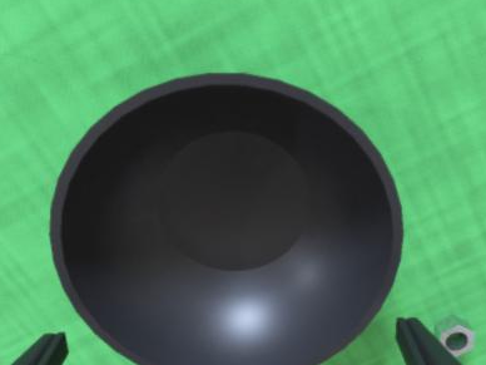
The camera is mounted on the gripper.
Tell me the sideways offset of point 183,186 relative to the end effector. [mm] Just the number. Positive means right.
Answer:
-17
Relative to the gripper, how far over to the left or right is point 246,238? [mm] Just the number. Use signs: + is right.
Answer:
+3
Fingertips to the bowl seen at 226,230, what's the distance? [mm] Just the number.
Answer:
42
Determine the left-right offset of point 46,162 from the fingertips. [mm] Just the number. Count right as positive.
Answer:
-62
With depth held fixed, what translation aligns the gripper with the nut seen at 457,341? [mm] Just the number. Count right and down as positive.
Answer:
(+83, +37)
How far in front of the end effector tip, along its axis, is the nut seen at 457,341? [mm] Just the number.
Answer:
43
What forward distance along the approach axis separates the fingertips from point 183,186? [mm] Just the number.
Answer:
39
